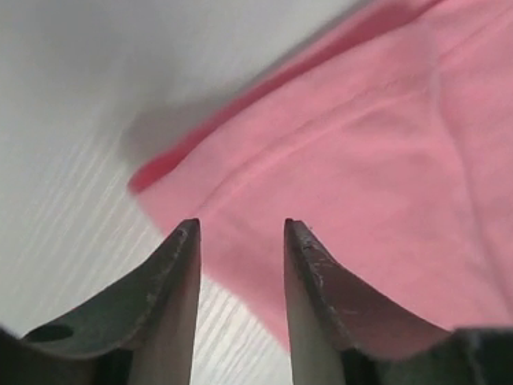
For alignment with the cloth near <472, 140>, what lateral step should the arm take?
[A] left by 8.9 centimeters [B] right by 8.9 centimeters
[B]
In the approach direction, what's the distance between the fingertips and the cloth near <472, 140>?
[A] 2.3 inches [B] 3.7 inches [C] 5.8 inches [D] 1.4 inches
[A]
